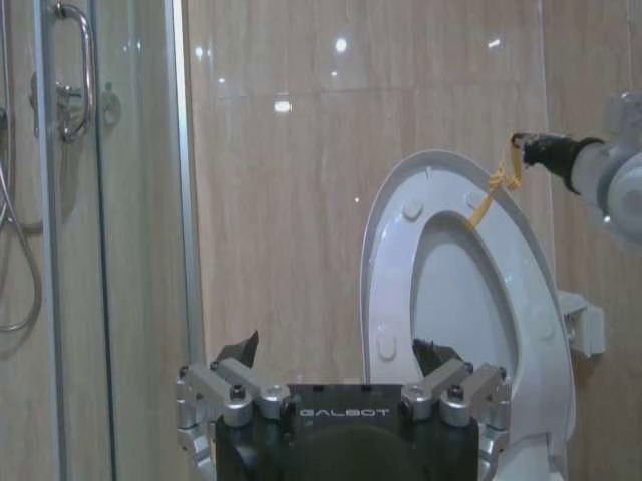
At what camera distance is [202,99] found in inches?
36.15

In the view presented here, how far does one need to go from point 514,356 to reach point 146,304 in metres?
0.725

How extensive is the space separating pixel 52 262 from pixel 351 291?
0.654 m

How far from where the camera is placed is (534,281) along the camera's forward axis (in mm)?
626

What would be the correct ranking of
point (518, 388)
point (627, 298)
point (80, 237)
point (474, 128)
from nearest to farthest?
point (80, 237) → point (518, 388) → point (627, 298) → point (474, 128)

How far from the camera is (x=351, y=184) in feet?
3.062

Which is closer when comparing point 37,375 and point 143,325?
point 143,325

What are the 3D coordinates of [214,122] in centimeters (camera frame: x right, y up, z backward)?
(-30.2, 25.7, -91.9)

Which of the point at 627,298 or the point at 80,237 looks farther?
the point at 627,298

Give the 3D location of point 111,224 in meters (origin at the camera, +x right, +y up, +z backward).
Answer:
(-0.332, 0.023, -0.516)

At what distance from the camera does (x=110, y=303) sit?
19.31 inches

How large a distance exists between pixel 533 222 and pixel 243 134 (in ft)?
2.820

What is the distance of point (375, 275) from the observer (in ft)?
2.082

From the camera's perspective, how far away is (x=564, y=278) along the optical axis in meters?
0.942

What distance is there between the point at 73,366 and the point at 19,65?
817 mm

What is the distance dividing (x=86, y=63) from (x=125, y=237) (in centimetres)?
21.3

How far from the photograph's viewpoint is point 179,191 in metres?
0.838

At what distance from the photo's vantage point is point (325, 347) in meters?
0.879

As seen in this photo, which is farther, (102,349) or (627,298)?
(627,298)

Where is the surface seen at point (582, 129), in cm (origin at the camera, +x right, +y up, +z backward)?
(70.5, 23.1, -86.6)

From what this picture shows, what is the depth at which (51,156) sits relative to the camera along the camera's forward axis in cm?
45.1

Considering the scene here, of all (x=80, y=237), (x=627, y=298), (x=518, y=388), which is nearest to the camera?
(x=80, y=237)

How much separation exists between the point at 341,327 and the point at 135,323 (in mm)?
497
